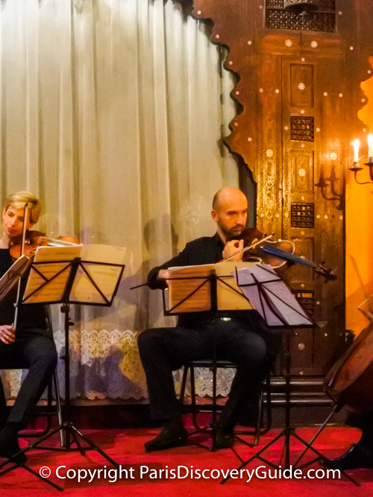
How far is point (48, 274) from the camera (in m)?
3.586
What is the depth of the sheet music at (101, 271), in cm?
392.2
